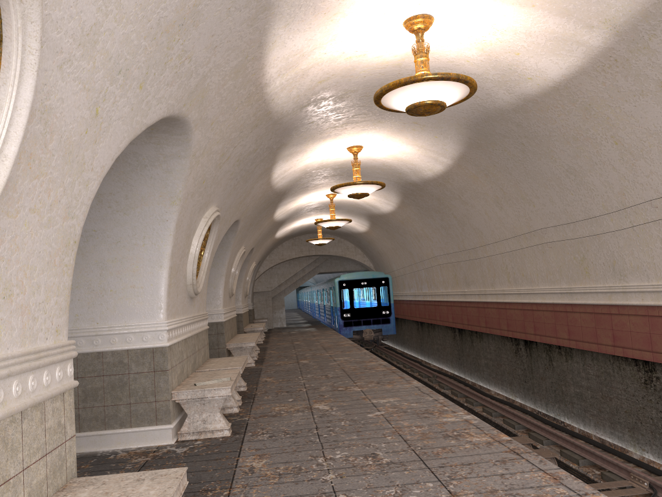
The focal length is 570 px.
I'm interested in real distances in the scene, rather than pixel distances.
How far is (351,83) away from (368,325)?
15.1 metres

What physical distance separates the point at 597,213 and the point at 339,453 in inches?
191

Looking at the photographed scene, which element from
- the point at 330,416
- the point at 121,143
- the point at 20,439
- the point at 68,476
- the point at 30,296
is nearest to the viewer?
the point at 20,439

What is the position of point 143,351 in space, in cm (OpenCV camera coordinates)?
(-191, 105, 582)

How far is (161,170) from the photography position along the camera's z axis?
5352 mm

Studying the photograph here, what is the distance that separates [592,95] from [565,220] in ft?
8.59

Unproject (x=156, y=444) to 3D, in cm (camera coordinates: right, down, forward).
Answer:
(-174, 196, 573)

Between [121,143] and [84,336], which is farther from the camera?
[84,336]

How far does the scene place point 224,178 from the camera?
7.21 metres

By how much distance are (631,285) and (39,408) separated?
681 centimetres

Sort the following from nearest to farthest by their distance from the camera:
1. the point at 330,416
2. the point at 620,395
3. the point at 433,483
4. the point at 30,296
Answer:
1. the point at 30,296
2. the point at 433,483
3. the point at 330,416
4. the point at 620,395

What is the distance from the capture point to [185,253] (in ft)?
21.9

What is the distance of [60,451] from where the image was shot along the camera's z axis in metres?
2.94

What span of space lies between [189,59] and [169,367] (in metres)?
3.26

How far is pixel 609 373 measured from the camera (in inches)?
315

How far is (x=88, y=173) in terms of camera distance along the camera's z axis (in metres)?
3.18

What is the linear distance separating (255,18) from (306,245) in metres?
20.5

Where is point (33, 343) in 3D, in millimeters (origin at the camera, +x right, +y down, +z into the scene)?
(-1409, 451, 2713)

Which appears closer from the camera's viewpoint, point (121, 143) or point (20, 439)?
point (20, 439)

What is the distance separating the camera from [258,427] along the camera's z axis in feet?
20.4

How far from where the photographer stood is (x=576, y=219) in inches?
318

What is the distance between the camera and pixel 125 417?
5.75 meters

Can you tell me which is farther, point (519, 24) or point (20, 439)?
point (519, 24)
